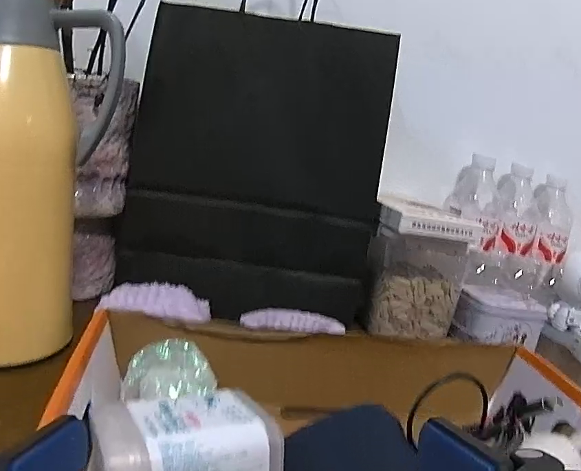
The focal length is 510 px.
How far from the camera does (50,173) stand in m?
0.349

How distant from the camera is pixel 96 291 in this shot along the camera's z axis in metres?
0.513

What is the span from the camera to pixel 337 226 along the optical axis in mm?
517

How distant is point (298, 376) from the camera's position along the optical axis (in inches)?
13.81

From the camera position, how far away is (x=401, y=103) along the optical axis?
616 millimetres

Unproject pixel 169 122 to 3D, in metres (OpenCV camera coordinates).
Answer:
(-0.117, -0.113, 0.487)

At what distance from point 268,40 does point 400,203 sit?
0.217 meters

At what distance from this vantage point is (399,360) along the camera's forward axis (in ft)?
1.183

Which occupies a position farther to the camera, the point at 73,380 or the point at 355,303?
the point at 355,303

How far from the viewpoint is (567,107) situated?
2.106 ft

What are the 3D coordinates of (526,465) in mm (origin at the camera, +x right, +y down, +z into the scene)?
(48, 44, 86)

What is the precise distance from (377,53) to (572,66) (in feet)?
1.177

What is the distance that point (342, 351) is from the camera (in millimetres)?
352

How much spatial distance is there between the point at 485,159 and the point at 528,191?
0.082 m

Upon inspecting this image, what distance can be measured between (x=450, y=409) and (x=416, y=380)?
0.046 metres

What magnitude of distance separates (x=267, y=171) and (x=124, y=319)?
23.5 cm

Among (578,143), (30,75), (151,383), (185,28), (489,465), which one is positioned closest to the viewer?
(489,465)

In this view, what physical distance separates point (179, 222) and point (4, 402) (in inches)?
10.05

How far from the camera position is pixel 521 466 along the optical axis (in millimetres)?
92

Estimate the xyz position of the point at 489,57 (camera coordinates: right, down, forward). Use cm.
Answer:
(26.5, -24.2, 61.6)

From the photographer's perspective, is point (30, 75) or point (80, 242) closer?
point (30, 75)

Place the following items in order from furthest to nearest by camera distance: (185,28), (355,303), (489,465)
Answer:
(355,303)
(185,28)
(489,465)

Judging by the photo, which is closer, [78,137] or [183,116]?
[78,137]
